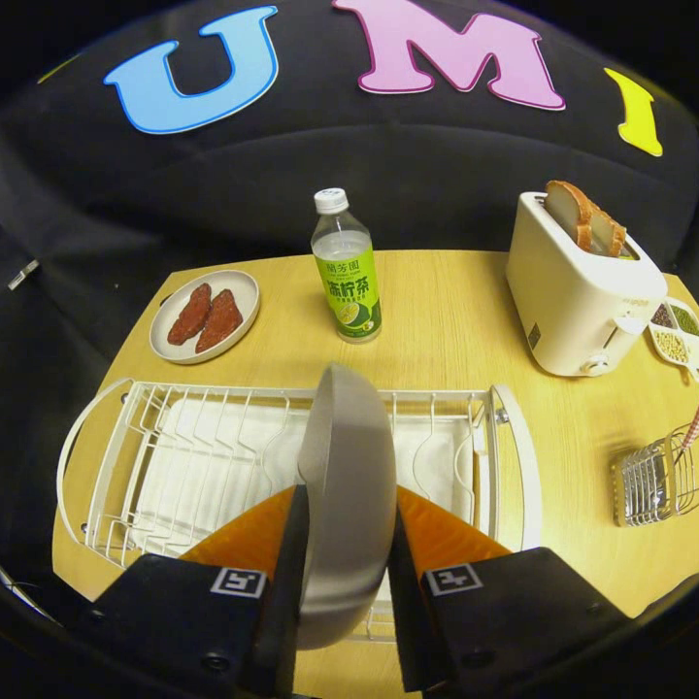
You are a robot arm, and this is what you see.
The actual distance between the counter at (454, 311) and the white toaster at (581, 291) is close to 8 in.
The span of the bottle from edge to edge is 2 in.
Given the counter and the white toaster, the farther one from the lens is the counter.
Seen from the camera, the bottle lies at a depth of 12 in.
